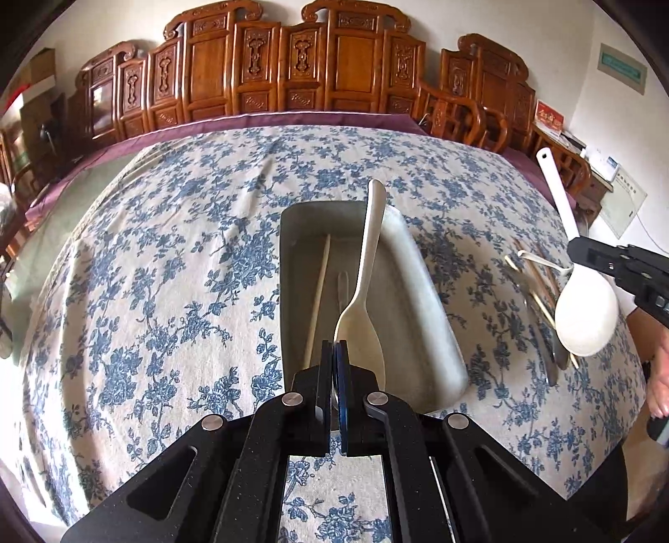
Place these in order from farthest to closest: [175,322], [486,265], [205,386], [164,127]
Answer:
[164,127], [486,265], [175,322], [205,386]

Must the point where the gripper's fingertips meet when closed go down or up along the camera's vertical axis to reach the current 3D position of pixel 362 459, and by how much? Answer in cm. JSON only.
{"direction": "down", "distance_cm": 9.8}

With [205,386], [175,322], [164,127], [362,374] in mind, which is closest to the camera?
[362,374]

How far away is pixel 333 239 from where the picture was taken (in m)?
0.29

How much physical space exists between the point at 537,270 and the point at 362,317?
0.34 meters

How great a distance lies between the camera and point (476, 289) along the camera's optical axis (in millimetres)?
272

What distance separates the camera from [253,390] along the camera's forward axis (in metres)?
0.19

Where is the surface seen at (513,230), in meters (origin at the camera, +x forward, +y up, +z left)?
(0.362, 0.094, -0.313)

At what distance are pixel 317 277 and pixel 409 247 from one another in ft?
0.31

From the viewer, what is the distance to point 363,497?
141mm

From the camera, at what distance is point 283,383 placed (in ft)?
0.63

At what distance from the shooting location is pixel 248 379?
0.634ft

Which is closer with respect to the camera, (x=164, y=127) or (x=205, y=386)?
(x=205, y=386)

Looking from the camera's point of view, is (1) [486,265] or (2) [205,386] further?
(1) [486,265]

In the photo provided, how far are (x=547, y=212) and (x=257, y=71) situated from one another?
1.26 metres

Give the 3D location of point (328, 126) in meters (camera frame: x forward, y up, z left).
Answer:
(0.554, 0.393, 0.013)

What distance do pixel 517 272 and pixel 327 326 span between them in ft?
0.93

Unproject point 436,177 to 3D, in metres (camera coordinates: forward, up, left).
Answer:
(0.433, 0.204, -0.195)

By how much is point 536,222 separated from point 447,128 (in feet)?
2.09

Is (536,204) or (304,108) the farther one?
(304,108)

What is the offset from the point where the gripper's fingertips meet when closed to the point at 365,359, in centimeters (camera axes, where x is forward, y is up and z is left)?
(0.7, -0.7, -1.8)

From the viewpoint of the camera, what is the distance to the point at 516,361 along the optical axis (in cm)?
21.6

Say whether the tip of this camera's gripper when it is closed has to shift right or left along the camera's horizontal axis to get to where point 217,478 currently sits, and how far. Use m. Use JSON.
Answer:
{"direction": "left", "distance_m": 0.031}

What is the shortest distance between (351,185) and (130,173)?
482 mm

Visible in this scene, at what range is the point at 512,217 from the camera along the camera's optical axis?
387mm

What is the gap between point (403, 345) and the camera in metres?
0.22

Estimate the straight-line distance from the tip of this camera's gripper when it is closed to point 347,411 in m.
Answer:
0.06
